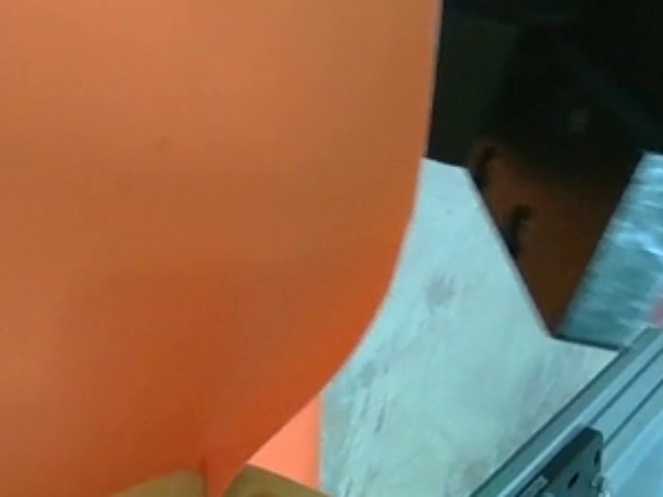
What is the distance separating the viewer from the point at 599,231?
92mm

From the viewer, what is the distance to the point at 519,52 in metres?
0.112

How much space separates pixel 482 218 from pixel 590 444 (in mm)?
224

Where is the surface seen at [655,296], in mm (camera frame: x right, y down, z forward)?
(33, 5, 96)

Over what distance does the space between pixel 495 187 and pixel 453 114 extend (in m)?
0.011

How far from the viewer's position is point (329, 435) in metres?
0.340

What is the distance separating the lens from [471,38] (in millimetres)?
111

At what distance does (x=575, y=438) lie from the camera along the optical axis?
1.860ft

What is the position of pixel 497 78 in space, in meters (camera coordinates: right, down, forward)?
(0.021, -0.022, 0.115)

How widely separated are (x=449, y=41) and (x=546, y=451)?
1.512ft

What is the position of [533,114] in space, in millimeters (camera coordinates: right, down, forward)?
(24, -16, 108)

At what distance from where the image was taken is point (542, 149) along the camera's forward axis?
104 millimetres

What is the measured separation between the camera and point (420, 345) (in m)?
0.386

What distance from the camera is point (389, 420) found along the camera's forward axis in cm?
37.7

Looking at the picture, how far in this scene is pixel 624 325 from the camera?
0.098 metres
